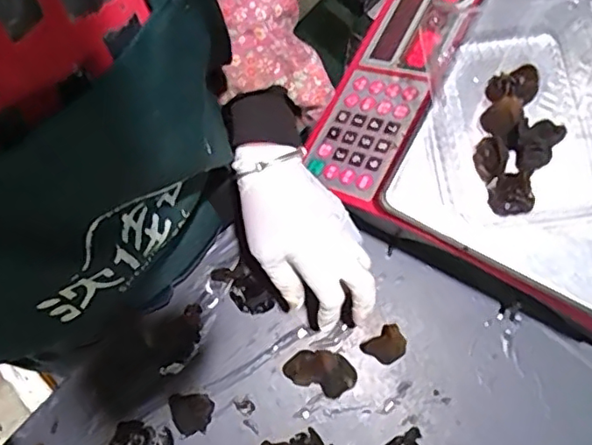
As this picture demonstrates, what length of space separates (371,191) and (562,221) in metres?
0.15

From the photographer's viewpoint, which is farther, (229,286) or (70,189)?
(229,286)

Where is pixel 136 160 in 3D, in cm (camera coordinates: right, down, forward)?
(-8.2, -3.2, 29.6)

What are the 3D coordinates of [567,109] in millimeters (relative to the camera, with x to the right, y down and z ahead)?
(217, -91, 464)

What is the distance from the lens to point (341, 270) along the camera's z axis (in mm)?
445

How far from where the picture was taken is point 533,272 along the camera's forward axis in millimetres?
437

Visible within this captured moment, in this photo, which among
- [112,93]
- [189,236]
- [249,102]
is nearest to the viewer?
[112,93]

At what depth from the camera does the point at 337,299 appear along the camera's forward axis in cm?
45.2

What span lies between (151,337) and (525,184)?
1.115ft

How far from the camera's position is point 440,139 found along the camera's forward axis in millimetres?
457

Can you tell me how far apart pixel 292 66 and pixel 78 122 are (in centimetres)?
19.6

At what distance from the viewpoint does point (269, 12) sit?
0.42 m

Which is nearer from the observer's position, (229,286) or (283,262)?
(283,262)

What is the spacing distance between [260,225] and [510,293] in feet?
0.80

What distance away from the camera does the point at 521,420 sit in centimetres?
51.9

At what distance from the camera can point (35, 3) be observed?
237 millimetres

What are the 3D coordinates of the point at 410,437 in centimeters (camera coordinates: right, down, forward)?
(10.0, 18.8, 50.7)

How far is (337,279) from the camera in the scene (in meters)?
0.45

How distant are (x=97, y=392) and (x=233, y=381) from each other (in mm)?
120

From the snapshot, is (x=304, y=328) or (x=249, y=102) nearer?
(x=249, y=102)

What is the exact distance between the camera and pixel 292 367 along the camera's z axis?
1.683 feet

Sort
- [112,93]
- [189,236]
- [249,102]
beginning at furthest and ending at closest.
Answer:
[189,236] → [249,102] → [112,93]

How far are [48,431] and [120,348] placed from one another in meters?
0.09
